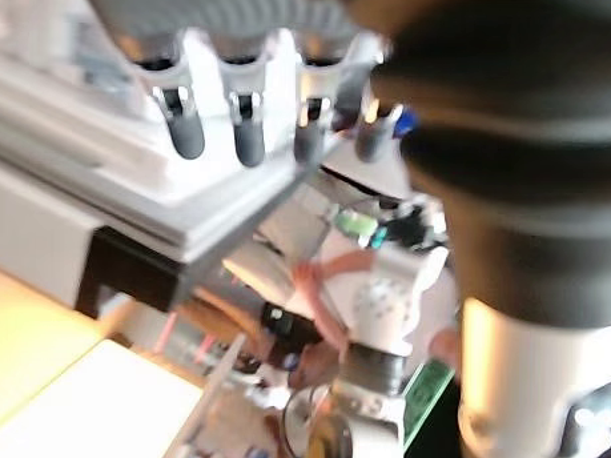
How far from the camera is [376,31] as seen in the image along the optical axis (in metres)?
0.066

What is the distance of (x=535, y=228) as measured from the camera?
0.225 feet

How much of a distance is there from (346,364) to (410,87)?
41.8cm

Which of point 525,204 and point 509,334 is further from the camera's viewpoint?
point 509,334

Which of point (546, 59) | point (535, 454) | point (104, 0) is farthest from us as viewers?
point (535, 454)

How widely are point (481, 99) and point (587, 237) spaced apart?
28mm

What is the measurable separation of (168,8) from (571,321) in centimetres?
9.7

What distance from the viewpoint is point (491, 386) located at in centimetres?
10.4

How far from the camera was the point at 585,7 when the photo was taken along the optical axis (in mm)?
49

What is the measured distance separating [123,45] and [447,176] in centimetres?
7.6

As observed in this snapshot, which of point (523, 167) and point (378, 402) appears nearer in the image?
point (523, 167)

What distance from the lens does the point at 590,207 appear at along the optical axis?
0.206 ft

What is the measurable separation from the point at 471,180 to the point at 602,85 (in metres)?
0.021

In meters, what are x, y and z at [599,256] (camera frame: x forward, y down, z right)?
(0.069, 0.005, 0.047)

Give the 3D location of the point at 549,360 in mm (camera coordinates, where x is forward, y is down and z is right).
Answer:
(91, 29, 53)

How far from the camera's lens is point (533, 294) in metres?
0.080

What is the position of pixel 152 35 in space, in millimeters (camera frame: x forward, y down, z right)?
(93, -40, -32)

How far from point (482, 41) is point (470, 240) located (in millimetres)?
36

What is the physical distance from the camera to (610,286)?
0.073 metres

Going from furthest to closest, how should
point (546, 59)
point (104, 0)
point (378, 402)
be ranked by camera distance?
point (378, 402) → point (104, 0) → point (546, 59)

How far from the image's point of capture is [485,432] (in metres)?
0.116

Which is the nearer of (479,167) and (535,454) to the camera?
(479,167)

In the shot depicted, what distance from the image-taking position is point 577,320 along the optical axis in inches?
3.16
